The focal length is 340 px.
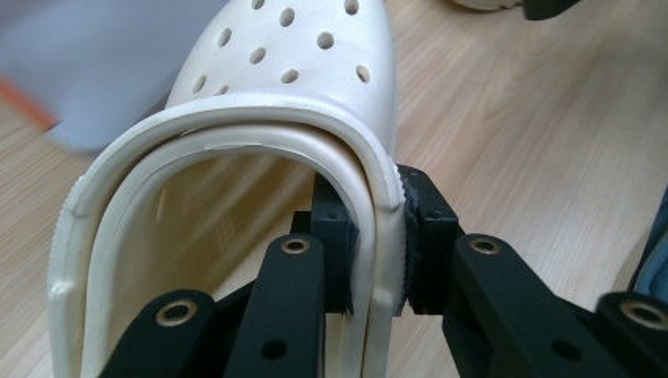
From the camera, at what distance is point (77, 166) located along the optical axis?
0.625ft

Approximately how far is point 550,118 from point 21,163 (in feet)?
1.10

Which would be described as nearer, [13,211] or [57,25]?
[13,211]

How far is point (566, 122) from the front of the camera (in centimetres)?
24.5

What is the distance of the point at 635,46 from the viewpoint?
281 millimetres

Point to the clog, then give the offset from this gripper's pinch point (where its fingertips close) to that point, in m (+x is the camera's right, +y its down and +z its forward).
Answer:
[260, 142], offset (-0.028, -0.013, -0.029)

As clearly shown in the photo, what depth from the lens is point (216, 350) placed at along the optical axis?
6.2cm

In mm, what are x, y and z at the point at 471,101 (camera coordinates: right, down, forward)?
(97, -62, 241)

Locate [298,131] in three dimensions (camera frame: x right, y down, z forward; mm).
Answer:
(-9, -14, 83)

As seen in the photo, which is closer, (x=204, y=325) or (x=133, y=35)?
(x=204, y=325)

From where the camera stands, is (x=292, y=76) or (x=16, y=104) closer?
(x=292, y=76)

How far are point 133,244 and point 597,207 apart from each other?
263mm

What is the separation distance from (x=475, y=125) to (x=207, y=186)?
0.18 metres

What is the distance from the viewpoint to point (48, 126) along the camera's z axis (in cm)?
18.2

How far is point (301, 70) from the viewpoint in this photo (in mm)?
100

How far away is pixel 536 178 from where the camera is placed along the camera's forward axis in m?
0.23

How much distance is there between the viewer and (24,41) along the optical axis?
0.21 metres
